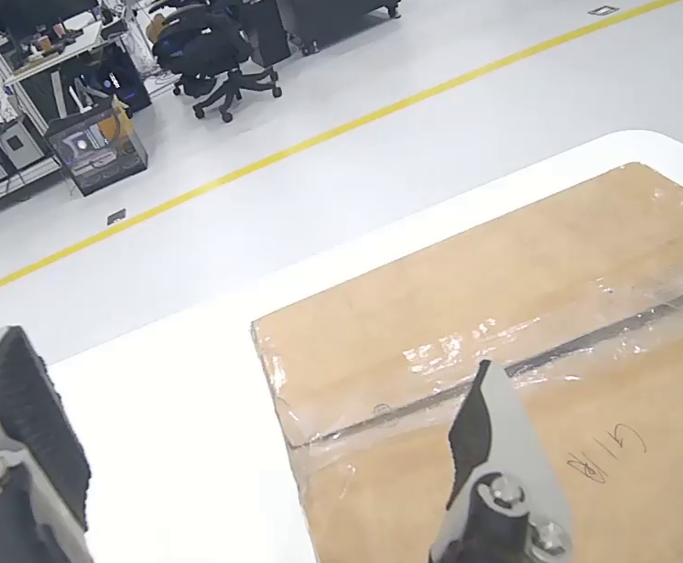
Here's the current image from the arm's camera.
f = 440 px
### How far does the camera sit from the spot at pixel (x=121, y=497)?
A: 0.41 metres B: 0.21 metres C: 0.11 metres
A

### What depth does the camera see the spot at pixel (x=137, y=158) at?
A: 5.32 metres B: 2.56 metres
B

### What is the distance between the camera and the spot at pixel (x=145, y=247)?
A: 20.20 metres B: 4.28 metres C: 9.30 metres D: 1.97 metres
D

